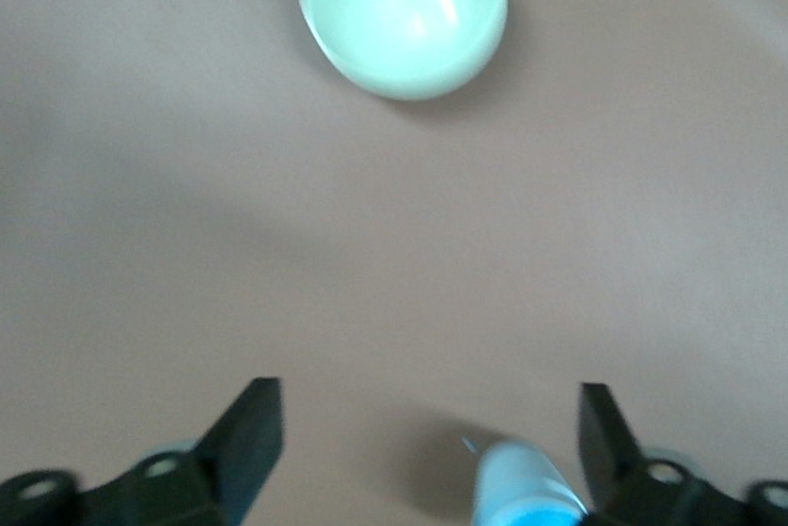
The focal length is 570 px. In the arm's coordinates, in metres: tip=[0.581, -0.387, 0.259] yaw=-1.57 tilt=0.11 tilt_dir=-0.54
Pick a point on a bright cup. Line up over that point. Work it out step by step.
Bright cup: at (528, 507)
Where the gripper would land: (434, 287)
Error right in the image ≈ 0.052 m
Error up in the image ≈ -0.112 m
Image right, in the arm's axes = (cos(yaw), sin(yaw)) = (cos(-1.57), sin(-1.57)) = (0.001, -1.000)
Image up, in the arm's axes = (-sin(yaw), cos(yaw)) = (1.000, 0.001)
Move = error right · image right + error up · image up = 0.052 · (0.001, -1.000) + (-0.112) · (1.000, 0.001) = (-0.112, -0.052) m
Target = tip + move = (0.581, -0.387) + (-0.112, -0.052) = (0.469, -0.439) m
Length of the move = √((-0.112)² + (-0.052)²) = 0.123 m
Lined up before moving (within 0.02 m)? 0.123 ≥ 0.02, so no
